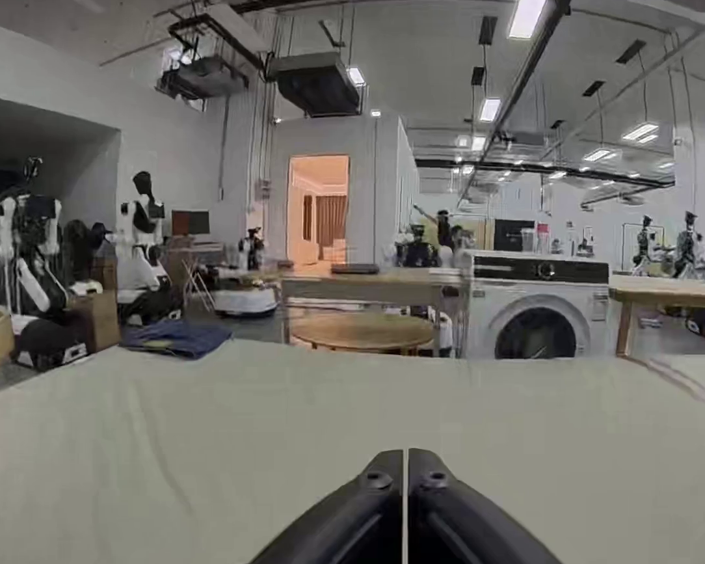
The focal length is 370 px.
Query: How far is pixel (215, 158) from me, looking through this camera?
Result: approx. 6.063 m
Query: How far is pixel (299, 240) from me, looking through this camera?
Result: approx. 7.167 m
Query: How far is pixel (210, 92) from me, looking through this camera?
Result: approx. 5.619 m
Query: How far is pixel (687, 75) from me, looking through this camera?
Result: approx. 4.080 m
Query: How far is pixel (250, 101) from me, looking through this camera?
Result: approx. 5.928 m
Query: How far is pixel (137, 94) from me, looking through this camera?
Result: approx. 4.338 m
